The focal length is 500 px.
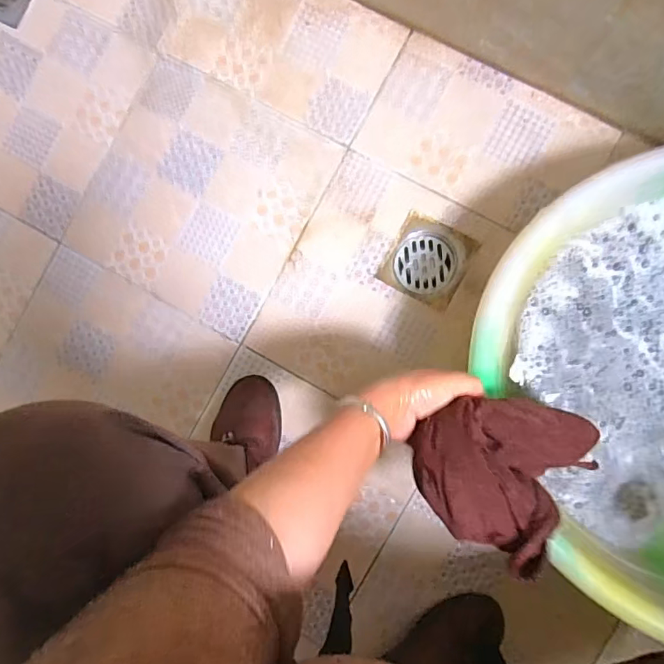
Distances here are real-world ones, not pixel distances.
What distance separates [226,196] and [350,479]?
46.7 centimetres

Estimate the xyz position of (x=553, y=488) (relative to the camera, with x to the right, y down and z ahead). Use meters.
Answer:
(0.240, 0.171, 0.552)

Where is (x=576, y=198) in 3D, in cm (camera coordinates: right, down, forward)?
(24.5, -13.3, 52.5)

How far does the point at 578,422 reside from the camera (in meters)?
0.46

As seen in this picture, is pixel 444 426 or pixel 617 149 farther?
pixel 617 149

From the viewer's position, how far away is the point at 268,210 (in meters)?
0.68

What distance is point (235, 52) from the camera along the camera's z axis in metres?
0.70

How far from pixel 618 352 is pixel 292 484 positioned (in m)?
0.41

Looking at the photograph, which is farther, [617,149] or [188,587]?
[617,149]

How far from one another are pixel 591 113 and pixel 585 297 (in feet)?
0.86

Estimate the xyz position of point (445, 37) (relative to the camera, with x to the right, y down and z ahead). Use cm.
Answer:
(14.2, -37.5, 66.4)

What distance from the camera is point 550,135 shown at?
2.180ft

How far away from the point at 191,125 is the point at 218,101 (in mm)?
50

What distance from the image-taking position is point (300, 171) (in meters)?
0.68

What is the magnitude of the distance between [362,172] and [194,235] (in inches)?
9.63

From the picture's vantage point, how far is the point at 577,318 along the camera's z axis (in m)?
0.55

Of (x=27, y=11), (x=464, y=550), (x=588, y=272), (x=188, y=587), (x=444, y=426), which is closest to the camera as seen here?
(x=188, y=587)

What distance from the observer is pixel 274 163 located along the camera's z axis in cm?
68.4

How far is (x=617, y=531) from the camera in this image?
1.821 ft

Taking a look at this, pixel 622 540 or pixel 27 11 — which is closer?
pixel 622 540

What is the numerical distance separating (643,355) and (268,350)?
436 millimetres

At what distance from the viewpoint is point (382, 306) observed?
66.6cm

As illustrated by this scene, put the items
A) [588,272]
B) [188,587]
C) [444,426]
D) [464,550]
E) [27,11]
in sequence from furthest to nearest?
[27,11], [464,550], [588,272], [444,426], [188,587]
